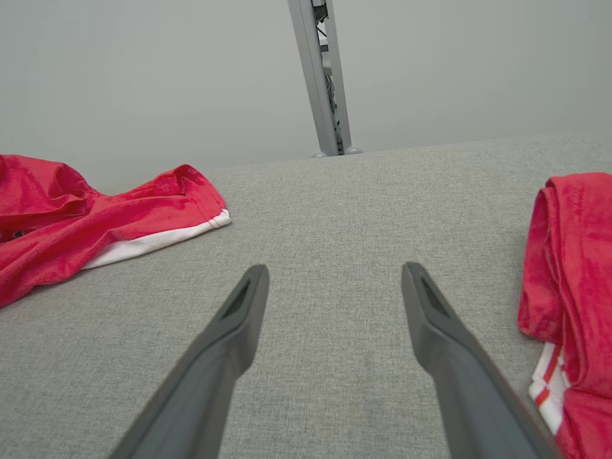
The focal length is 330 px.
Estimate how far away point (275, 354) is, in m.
0.185
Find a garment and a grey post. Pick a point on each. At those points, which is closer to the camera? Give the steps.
Garment: pixel (49, 211), depth ≈ 29.9 cm
Grey post: pixel (320, 63), depth ≈ 58.0 cm
Comparison: 29.9 < 58.0
Closer: garment
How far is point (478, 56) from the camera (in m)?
0.540
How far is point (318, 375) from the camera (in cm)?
17.2
